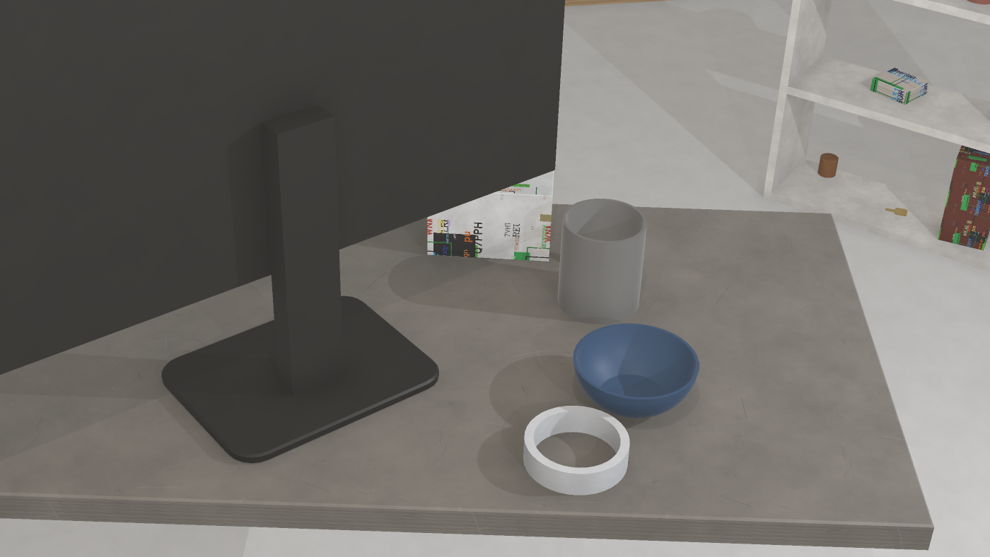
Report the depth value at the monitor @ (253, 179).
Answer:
roughly 1.24 metres
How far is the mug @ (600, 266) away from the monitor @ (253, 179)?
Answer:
roughly 0.37 metres
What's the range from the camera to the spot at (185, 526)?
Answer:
roughly 2.17 metres
